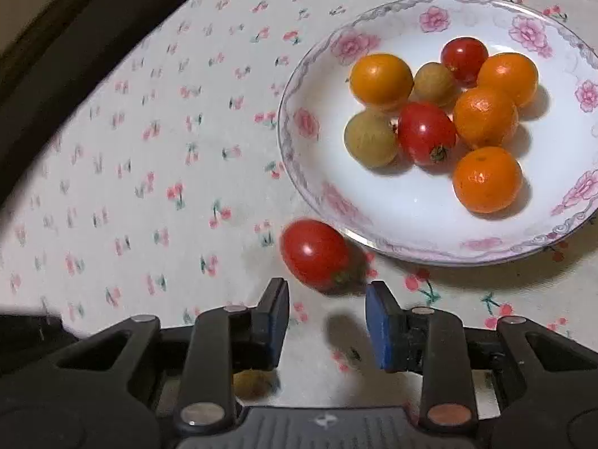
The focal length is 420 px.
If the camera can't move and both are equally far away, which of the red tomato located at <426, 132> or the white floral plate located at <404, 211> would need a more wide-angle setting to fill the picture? the white floral plate
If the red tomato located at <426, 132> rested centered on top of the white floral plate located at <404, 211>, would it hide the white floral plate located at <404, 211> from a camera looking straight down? no
